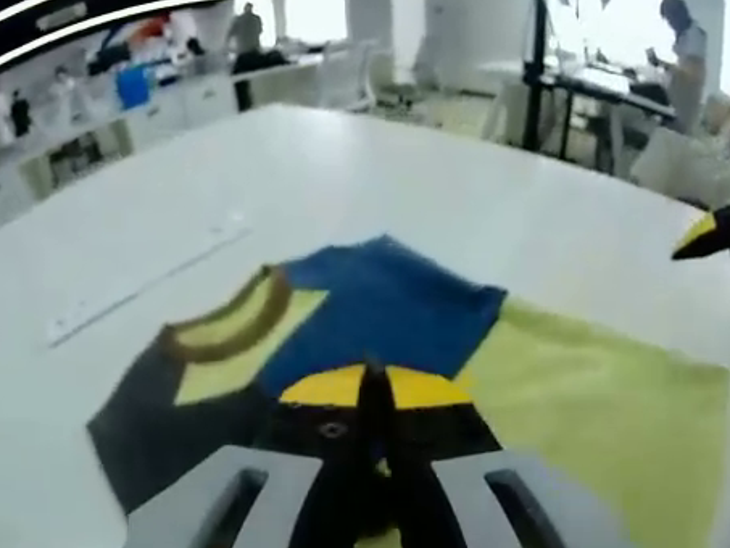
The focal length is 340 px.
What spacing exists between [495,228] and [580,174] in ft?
0.82

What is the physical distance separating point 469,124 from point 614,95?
9.146ft

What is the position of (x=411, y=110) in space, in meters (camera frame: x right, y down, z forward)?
(0.506, -1.750, 3.361)

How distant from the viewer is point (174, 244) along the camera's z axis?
381 mm

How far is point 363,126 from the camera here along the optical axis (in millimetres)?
695

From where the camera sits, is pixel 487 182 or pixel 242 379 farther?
pixel 487 182

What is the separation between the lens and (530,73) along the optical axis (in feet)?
2.03

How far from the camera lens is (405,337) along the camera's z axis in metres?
0.26

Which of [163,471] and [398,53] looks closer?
[163,471]

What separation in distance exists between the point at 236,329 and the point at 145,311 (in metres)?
0.11

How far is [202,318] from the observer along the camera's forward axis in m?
0.28

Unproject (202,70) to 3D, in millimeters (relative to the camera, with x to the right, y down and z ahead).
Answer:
(-2060, -2438, 3326)

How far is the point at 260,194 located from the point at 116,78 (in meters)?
2.09

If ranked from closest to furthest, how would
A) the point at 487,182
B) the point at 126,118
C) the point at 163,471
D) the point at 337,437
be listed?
the point at 337,437
the point at 163,471
the point at 487,182
the point at 126,118

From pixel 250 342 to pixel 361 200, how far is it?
0.811 feet

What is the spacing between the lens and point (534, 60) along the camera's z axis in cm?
60.4

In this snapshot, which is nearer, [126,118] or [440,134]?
[440,134]

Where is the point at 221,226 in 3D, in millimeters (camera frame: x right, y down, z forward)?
(-183, -56, 407)

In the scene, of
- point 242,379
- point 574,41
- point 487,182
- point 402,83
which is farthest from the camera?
point 402,83

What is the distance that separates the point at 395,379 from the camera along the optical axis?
10.7 cm

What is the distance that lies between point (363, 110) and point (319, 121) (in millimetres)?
1807

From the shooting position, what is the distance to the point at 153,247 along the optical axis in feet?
1.24

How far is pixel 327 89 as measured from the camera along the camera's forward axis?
2.18 m
